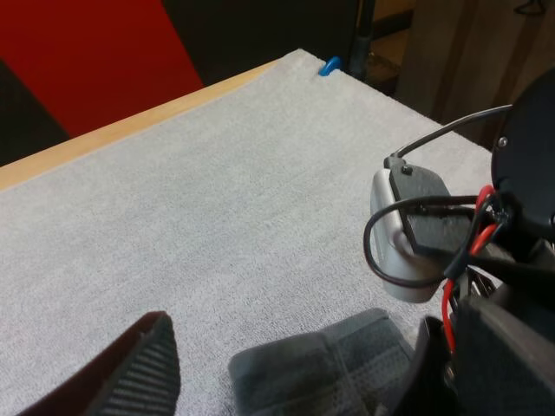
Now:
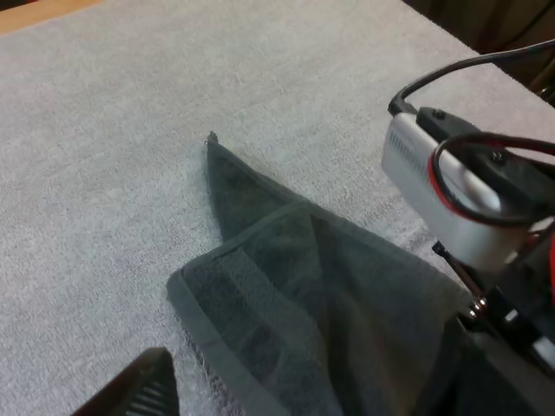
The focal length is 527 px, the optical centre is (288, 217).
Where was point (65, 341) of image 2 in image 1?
out of view
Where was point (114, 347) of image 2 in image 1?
out of view
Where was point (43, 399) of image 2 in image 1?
out of view
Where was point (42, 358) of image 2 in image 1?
out of view
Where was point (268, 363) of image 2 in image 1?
out of view
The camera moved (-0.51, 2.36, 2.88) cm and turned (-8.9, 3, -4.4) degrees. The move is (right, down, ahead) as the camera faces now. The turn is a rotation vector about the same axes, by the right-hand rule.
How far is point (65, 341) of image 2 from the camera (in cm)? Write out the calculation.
Match in image 1: out of view, so can't triangulate
Depth ≈ 40.5 cm
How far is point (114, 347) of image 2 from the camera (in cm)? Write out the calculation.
Match in image 1: out of view, so can't triangulate
Depth ≈ 40.7 cm
